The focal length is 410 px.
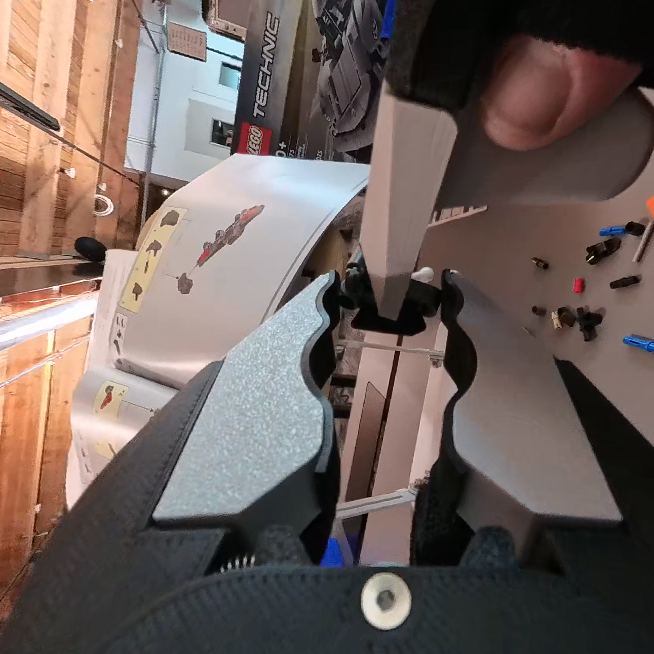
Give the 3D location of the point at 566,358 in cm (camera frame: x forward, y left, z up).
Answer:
(26.3, -17.0, -2.2)

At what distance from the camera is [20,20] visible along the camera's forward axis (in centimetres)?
457.9

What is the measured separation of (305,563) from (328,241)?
267mm

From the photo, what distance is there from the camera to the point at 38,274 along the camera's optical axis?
4.469 metres

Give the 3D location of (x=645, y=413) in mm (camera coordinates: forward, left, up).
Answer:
(202, -178, -48)

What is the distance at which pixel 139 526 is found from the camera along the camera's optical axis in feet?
0.219

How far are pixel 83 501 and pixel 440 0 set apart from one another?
96 mm

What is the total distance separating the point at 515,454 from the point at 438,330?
0.394 meters

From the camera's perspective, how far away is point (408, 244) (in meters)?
0.098

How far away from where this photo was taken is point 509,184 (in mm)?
86

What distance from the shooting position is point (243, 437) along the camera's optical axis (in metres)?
0.079

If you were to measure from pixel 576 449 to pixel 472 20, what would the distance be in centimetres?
7.4

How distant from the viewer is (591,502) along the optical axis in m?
0.058

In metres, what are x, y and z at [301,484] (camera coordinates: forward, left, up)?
(0.071, 0.003, -0.026)

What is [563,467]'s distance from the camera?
0.210ft

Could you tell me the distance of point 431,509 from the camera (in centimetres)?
35.6
